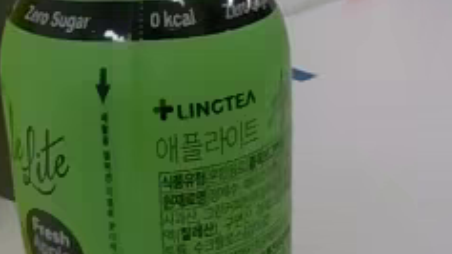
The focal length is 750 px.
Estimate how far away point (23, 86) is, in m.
0.146
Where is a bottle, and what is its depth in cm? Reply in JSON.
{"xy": [151, 233], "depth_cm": 14.4}
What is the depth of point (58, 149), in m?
0.144
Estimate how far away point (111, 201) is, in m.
0.143
